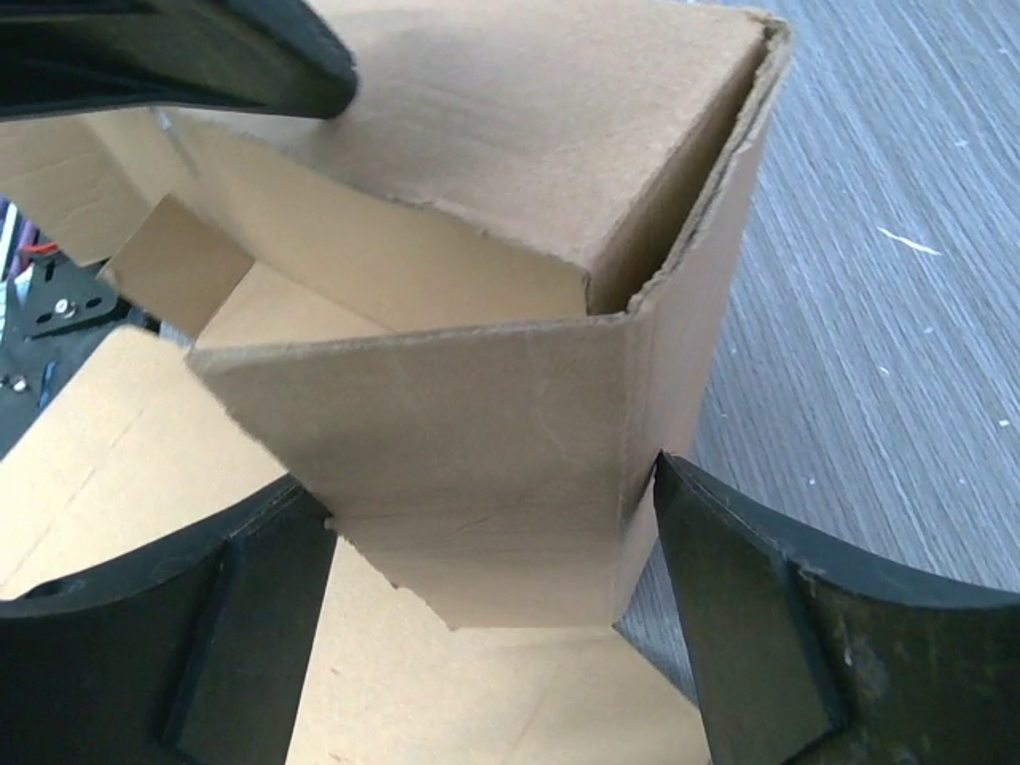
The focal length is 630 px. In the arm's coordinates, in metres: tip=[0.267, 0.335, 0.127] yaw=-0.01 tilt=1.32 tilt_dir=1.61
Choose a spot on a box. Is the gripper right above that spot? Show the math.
Box: at (504, 402)
Going straight down, the gripper lands at: (552, 552)
Gap right in the picture ≈ 0.015 m, ignoring height (the point only appears left of the landing spot because of the viewpoint)
Gap up in the picture ≈ -0.012 m, ignoring height (the point only appears above the landing spot because of the viewpoint)
Picture right, in the arm's axes = (cos(yaw), sin(yaw)) = (cos(-0.01), sin(-0.01)) = (1.000, -0.010)
Picture up, in the arm's axes = (-sin(yaw), cos(yaw)) = (0.010, 1.000)
Move = gap right × picture right + gap up × picture up = 0.015 × (1.000, -0.010) + (-0.012) × (0.010, 1.000) = (0.015, -0.012) m
Target = tip + move = (0.267, 0.335) + (0.015, -0.012) = (0.282, 0.323) m
Distance to move = √(0.015² + (-0.012)²) = 0.019 m
Lined up (within 0.02 m)? 0.019 < 0.02, so yes
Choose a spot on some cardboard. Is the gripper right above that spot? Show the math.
Cardboard: at (402, 689)
Going straight down, the gripper lands at: (552, 552)
Gap right in the picture ≈ -0.062 m
Gap up in the picture ≈ -0.050 m
Picture right, in the arm's axes = (cos(yaw), sin(yaw)) = (cos(-0.01), sin(-0.01)) = (1.000, -0.010)
Picture up, in the arm's axes = (-sin(yaw), cos(yaw)) = (0.010, 1.000)
Move = gap right × picture right + gap up × picture up = -0.062 × (1.000, -0.010) + (-0.050) × (0.010, 1.000) = (-0.062, -0.049) m
Target = tip + move = (0.267, 0.335) + (-0.062, -0.049) = (0.205, 0.286) m
Distance to move = √((-0.062)² + (-0.049)²) = 0.079 m
Lined up (within 0.02 m)? 0.079 ≥ 0.02, so no
